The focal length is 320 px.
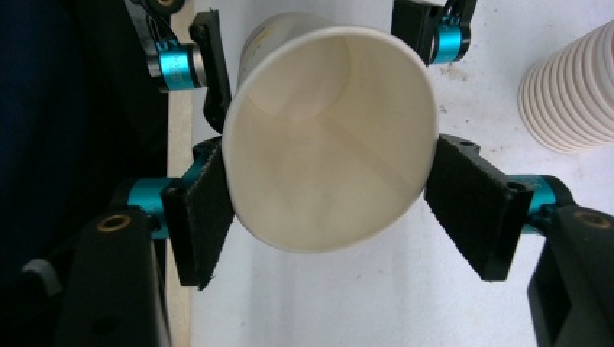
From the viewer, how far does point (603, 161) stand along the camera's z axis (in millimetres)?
227

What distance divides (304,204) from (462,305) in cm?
15.0

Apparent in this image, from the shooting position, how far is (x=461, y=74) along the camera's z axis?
0.22m

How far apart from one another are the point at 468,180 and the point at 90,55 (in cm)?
33.5

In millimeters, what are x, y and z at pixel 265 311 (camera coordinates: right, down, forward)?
(-23, 79, 179)

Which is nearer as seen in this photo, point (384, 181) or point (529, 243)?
point (384, 181)

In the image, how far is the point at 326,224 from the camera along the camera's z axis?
0.340ft

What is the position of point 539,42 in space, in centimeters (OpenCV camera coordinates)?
(17.5, -9.9, 23.5)

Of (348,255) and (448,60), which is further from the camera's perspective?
(348,255)

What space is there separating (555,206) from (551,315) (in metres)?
0.02

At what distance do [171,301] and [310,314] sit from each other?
7.8 cm

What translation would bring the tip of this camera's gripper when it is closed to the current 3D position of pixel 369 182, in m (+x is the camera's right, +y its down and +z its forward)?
(0.014, -0.003, 0.001)

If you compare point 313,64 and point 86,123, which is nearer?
point 313,64

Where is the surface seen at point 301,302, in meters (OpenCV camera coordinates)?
(-0.003, 0.076, 0.183)

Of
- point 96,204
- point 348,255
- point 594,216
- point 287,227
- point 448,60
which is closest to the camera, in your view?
point 594,216

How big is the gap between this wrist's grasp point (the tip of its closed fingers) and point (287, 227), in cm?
2.3

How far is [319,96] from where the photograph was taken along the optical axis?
15.1 centimetres

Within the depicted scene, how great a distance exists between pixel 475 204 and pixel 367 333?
137 mm

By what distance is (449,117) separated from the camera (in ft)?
0.70

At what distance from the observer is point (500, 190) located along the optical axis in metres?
0.07

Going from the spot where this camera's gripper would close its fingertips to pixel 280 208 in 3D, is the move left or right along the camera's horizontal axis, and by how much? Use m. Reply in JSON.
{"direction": "left", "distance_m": 0.017}

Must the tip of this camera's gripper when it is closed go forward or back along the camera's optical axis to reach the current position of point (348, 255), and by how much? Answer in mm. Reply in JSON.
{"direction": "forward", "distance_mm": 78}

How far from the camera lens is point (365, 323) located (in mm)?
186

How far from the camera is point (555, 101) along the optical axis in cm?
19.8

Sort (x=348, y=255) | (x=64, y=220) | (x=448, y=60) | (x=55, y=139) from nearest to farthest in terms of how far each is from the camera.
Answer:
1. (x=448, y=60)
2. (x=348, y=255)
3. (x=55, y=139)
4. (x=64, y=220)

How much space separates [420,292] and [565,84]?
156 mm

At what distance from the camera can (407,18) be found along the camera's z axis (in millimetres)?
116
